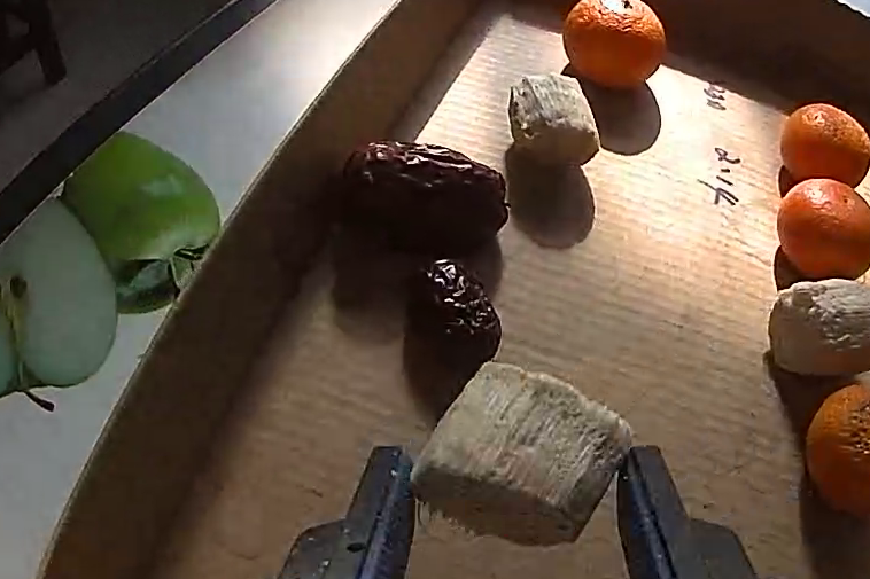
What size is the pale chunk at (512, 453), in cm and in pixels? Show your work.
Real span ~ 2.8 cm
Edge pixels: (445, 415), (597, 501)
Span in pixels = sqrt((597 - 445)**2 + (501 - 415)**2) = 175 px
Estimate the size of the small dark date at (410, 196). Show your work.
Real span ~ 4.4 cm
Edge pixels: (338, 187), (508, 209)
Span in pixels = sqrt((508 - 338)**2 + (209 - 187)**2) = 171 px
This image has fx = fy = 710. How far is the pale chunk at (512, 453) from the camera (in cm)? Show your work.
Distance from the camera = focal length * real span / span in pixels = 710 * 2.8 / 175 = 11.4 cm
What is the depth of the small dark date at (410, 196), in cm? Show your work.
Distance from the camera = focal length * real span / span in pixels = 710 * 4.4 / 171 = 18.3 cm
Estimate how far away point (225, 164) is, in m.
0.184
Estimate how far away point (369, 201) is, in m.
0.171
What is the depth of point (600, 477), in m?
0.108
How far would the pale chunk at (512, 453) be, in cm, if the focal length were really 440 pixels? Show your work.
Distance from the camera = focal length * real span / span in pixels = 440 * 2.8 / 175 = 7.0 cm
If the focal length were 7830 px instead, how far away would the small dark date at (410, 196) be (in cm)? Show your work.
Distance from the camera = focal length * real span / span in pixels = 7830 * 4.4 / 171 = 201.5 cm
